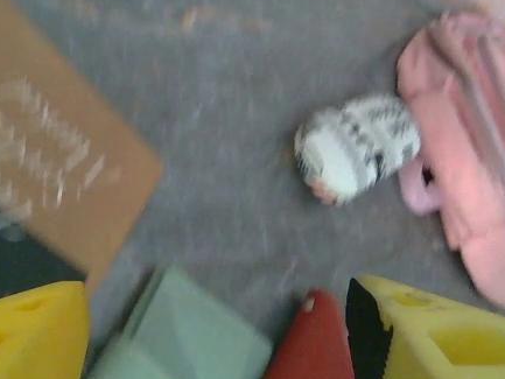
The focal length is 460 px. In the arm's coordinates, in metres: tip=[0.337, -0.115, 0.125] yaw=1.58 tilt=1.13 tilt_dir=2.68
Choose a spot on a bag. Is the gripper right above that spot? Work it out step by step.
Bag: at (504, 189)
Where the gripper would land: (9, 333)
Offset right in the picture: about 0.383 m
Offset up in the picture: about 0.128 m
Picture right, in the arm's axes = (cos(yaw), sin(yaw)) = (cos(1.58), sin(1.58)) = (-0.009, 1.000)
Picture up, in the arm's axes = (-sin(yaw), cos(yaw)) = (-1.000, -0.009)
Move = offset right * picture right + offset up * picture up = 0.383 * (-0.009, 1.000) + 0.128 * (-1.000, -0.009) = (-0.131, 0.382) m
Target = tip + move = (0.337, -0.115) + (-0.131, 0.382) = (0.206, 0.267) m
Distance to move = sqrt((-0.131)^2 + 0.382^2) = 0.404 m
Lined up (within 0.02 m)? 0.404 >= 0.02, so no
